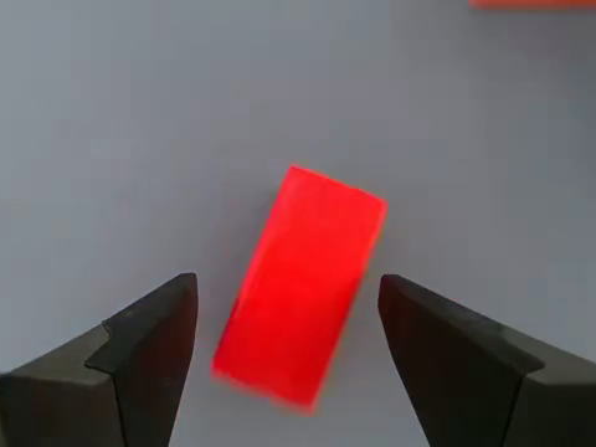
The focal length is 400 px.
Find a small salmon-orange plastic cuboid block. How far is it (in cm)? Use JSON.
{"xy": [319, 235], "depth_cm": 11.1}
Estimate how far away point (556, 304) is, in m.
0.138
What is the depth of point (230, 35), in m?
0.150
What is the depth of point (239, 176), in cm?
14.3
